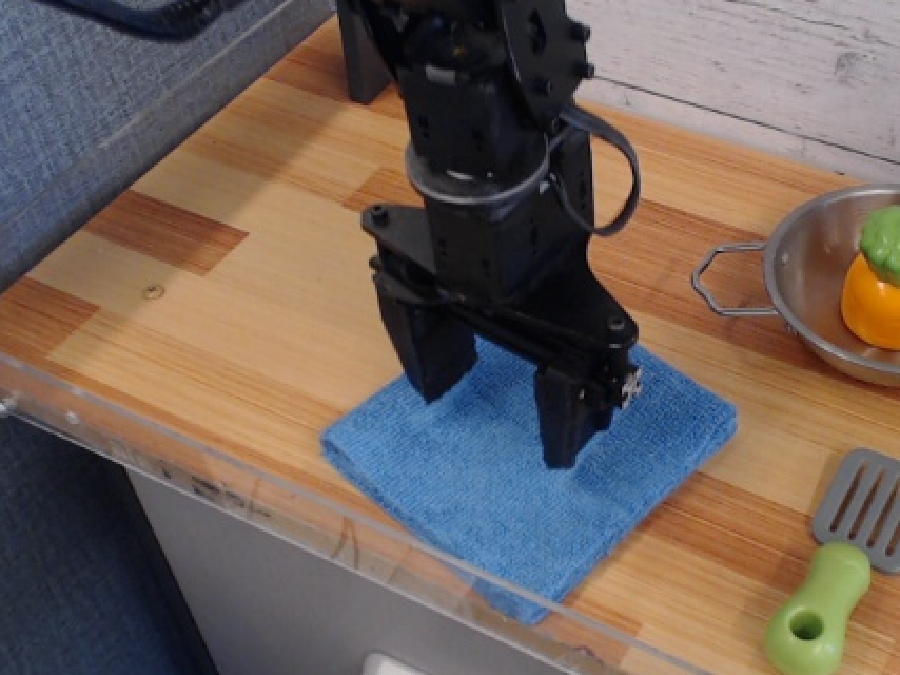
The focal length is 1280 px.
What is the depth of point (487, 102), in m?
0.33
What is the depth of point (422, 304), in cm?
41.0
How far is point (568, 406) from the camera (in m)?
0.38
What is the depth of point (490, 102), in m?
0.33
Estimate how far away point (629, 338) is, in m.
0.36
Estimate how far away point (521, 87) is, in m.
0.32
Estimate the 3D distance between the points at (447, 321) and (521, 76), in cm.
12.7
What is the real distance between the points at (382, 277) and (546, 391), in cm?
6.8
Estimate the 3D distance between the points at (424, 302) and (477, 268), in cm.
4.7
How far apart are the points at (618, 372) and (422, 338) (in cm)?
7.7
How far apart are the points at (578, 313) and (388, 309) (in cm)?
7.3
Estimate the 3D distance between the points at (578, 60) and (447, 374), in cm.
13.4
